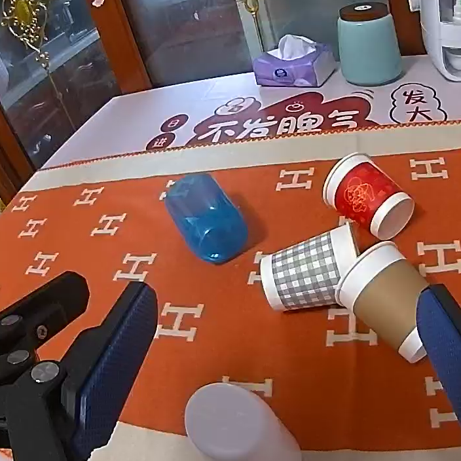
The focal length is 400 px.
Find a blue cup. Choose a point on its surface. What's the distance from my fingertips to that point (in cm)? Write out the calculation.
Where the fingertips would meet: pixel (290, 299), depth: about 12.9 cm
Blue cup: pixel (205, 215), depth: about 43.4 cm
Ahead = object depth - fingertip depth = 43.4 - 12.9 = 30.5 cm
Right of the fingertips: about -9.1 cm
Down from the fingertips: about -0.7 cm
Total distance = sqrt(ahead^2 + right^2 + down^2) = sqrt(30.5^2 + (-9.1)^2 + (-0.7)^2) = 31.8 cm
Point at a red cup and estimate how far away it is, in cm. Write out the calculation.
Pixel: (358, 188)
Edge pixels: (332, 168), (405, 224)
Span in the image = sqrt((405 - 332)^2 + (224 - 168)^2) = 92 px
Real span: about 9.8 cm
Depth = focal length * real span / span in the image = 400 * 9.8 / 92 = 42.6 cm
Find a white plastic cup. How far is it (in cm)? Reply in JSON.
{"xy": [230, 425], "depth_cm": 20.8}
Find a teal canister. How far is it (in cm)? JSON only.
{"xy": [368, 52], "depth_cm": 67.5}
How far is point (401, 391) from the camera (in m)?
0.286
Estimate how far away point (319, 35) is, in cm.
87.4
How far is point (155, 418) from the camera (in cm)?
30.4
